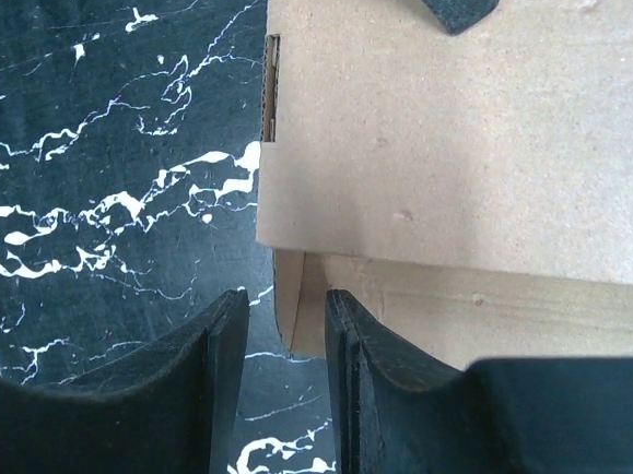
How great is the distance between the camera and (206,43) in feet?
0.598

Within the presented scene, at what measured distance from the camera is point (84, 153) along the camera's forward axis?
0.202m

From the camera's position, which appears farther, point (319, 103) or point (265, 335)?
point (265, 335)

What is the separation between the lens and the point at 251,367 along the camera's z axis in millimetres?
194

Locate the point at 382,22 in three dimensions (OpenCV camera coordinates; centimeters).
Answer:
(1.7, -5.6, 11.4)

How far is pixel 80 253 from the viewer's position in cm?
20.9

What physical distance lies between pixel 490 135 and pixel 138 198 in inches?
6.06

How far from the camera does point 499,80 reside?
0.109m

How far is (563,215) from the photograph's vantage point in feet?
0.362

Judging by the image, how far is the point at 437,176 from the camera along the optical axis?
115mm

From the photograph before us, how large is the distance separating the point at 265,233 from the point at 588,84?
0.091 metres

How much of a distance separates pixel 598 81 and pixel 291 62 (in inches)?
3.04

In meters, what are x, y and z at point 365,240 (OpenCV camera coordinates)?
(0.014, 0.001, 0.122)

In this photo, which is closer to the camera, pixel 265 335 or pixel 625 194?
pixel 625 194

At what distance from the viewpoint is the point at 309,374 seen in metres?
0.188

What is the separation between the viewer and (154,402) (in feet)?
0.195

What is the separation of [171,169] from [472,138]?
0.133m

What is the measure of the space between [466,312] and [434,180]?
0.069 m

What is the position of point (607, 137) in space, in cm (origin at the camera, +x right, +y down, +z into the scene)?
(7.1, -2.4, 10.6)

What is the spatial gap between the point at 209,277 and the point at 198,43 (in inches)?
4.00

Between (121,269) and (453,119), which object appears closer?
(453,119)
